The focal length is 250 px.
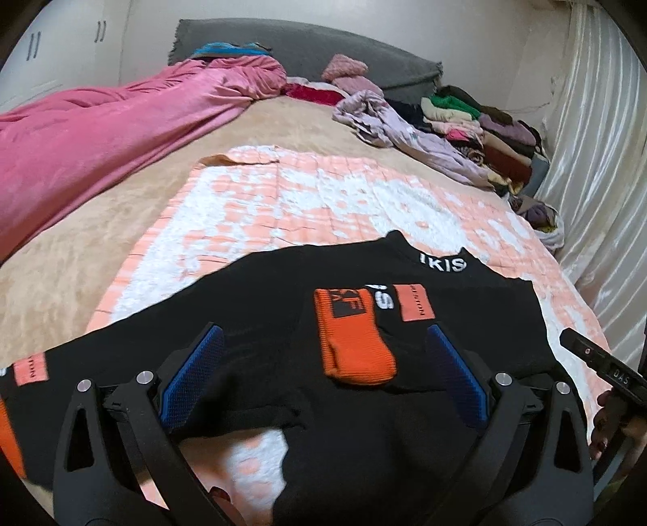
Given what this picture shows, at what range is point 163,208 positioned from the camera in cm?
28.2

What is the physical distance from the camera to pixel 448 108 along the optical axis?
1355mm

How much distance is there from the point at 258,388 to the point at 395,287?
0.539ft

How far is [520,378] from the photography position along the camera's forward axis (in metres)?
0.20

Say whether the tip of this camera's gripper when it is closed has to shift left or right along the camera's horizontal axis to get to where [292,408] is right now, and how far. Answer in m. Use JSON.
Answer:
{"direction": "left", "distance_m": 0.019}

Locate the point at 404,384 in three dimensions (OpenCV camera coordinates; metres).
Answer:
(0.064, 0.101, 0.172)

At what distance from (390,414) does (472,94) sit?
252.0 centimetres

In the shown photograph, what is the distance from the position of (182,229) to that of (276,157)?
10.96 inches

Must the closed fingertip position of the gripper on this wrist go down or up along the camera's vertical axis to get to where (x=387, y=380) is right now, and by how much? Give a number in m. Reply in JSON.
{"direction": "down", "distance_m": 0.058}

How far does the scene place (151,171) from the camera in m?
0.36

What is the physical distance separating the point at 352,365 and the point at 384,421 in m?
0.05

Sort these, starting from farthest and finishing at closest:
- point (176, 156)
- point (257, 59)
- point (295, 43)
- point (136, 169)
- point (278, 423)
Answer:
1. point (295, 43)
2. point (257, 59)
3. point (176, 156)
4. point (136, 169)
5. point (278, 423)

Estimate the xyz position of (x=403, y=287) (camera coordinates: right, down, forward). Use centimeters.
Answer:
(8.3, 3.0, 24.9)

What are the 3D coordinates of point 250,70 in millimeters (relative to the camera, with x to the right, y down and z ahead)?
(-348, -895, 907)

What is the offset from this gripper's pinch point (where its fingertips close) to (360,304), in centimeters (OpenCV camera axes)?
(3.3, 0.6, 8.4)

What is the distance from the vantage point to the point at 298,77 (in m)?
1.31

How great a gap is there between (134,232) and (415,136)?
3.231 feet

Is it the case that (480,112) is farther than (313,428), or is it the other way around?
(480,112)

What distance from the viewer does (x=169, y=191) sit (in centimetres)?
31.9

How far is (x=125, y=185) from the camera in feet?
1.04

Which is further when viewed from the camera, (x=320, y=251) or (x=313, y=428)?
(x=320, y=251)

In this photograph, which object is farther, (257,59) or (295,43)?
(295,43)

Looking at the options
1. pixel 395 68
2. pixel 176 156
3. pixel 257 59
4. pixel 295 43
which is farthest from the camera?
pixel 395 68

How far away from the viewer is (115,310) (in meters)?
0.16

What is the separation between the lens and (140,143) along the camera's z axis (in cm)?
34.4

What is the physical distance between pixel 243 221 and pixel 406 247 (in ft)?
0.67

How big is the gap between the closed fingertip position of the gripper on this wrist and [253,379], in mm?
61
